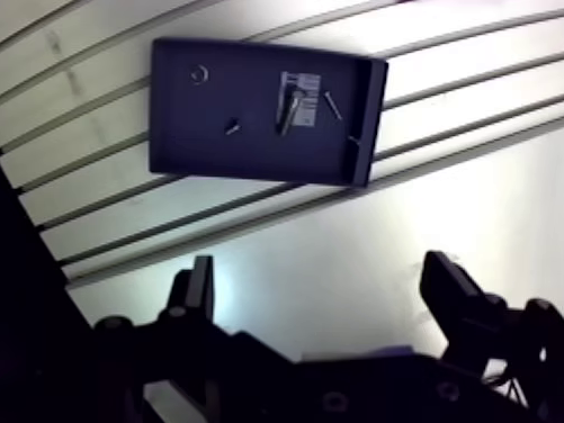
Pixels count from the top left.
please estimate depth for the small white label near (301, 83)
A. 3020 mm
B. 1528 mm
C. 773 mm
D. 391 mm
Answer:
D
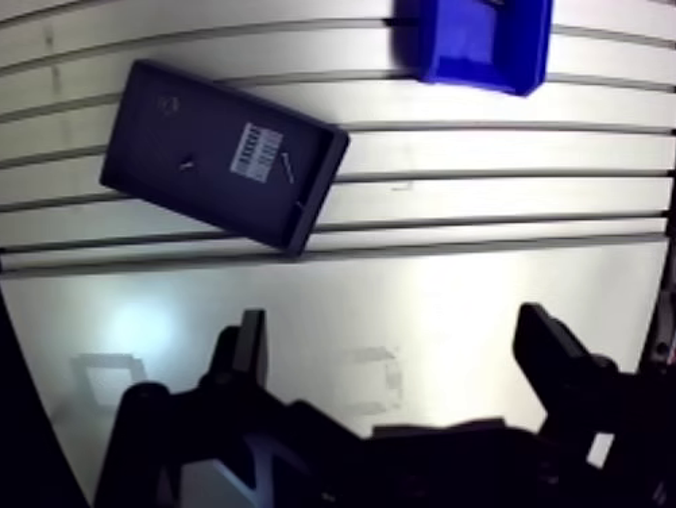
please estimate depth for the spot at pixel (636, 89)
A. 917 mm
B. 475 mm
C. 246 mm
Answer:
B
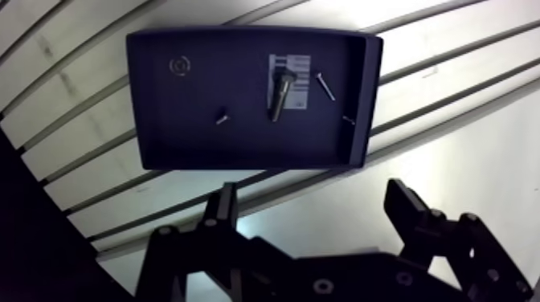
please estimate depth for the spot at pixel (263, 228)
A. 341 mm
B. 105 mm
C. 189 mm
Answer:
A
